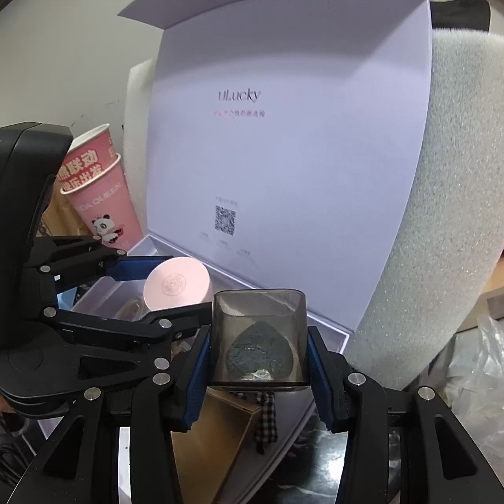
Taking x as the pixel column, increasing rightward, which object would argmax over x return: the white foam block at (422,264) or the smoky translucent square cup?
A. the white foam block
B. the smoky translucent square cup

A

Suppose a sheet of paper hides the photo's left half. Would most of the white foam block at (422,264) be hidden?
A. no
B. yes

A

